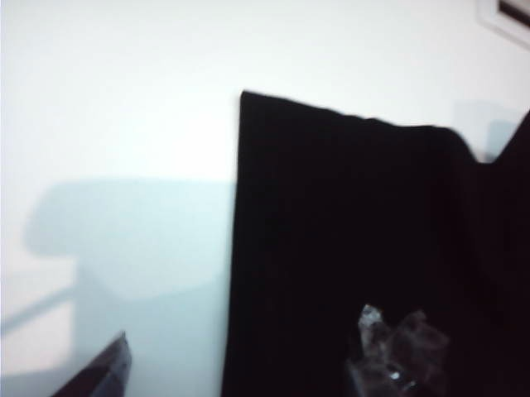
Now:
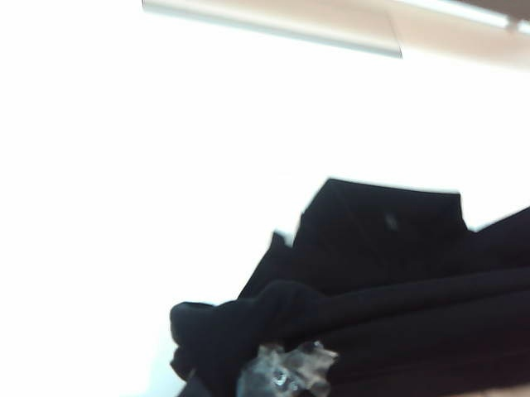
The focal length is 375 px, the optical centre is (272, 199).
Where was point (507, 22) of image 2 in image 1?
out of view
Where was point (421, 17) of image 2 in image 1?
out of view
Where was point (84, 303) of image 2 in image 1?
out of view
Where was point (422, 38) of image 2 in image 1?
out of view
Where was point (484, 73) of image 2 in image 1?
out of view
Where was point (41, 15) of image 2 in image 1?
out of view
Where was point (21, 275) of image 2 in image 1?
out of view
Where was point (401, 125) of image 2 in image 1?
out of view
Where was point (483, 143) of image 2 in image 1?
out of view
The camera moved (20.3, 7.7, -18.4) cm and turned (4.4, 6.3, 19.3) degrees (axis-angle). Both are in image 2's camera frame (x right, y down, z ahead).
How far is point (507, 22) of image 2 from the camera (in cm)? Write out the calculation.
In image 1: out of view, so can't triangulate
Estimated depth ≈ 74.4 cm
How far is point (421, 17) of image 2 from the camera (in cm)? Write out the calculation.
In image 1: out of view, so can't triangulate
Estimated depth ≈ 63.4 cm
